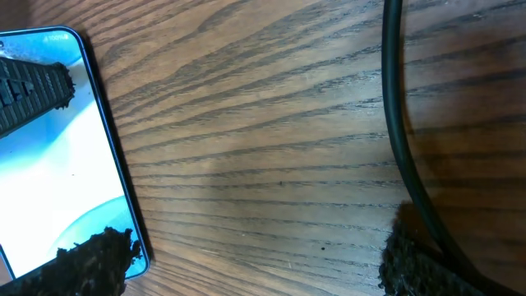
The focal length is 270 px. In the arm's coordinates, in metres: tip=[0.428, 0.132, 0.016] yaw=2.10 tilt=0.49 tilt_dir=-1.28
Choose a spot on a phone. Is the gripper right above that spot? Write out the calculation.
Phone: pixel (66, 197)
Where the gripper would land: (287, 210)
Gap right in the picture ≈ -0.145 m
Gap up in the picture ≈ -0.023 m, ignoring height (the point only appears above the landing spot because of the viewpoint)
Picture right, in the arm's axes = (cos(yaw), sin(yaw)) = (cos(2.10), sin(2.10)) = (-0.505, 0.863)
Picture up, in the arm's axes = (-sin(yaw), cos(yaw)) = (-0.863, -0.505)
Move = gap right × picture right + gap up × picture up = -0.145 × (-0.505, 0.863) + (-0.023) × (-0.863, -0.505) = (0.093, -0.114) m
New position = tip + move = (0.428, 0.132) + (0.093, -0.114) = (0.521, 0.018) m
Distance to move = √(0.093² + (-0.114)²) = 0.147 m
Lined up (within 0.02 m)? 0.147 ≥ 0.02, so no
